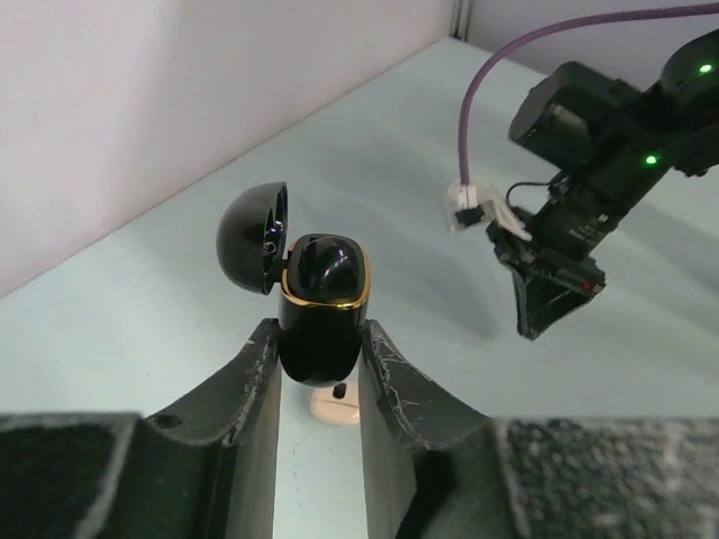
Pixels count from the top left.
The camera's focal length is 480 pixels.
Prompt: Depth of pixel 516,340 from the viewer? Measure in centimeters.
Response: 53.1 centimeters.

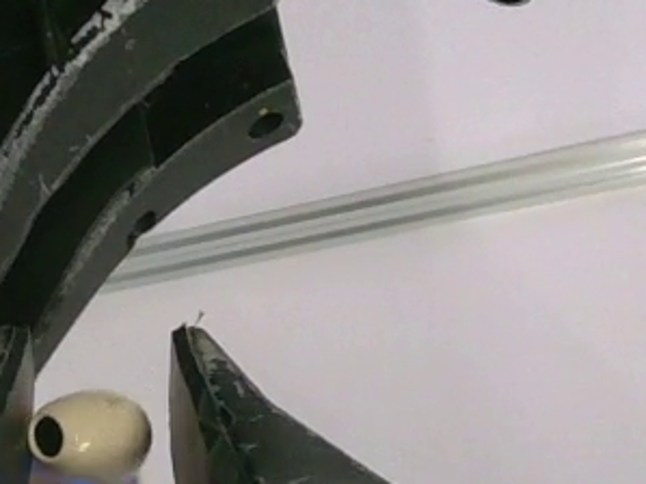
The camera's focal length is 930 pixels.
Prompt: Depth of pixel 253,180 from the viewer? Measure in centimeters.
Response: 82.7 centimeters.

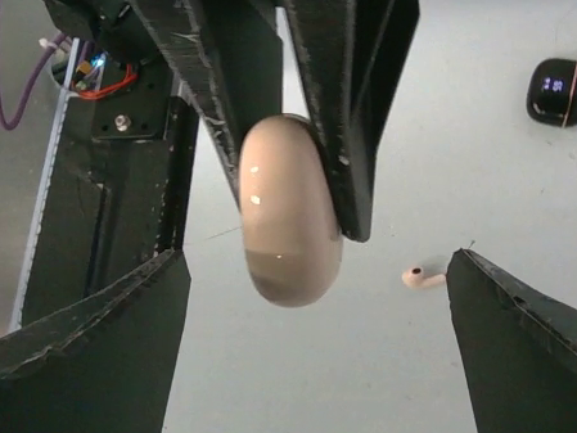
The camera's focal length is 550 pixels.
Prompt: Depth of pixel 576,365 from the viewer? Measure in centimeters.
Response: 7.6 centimeters.

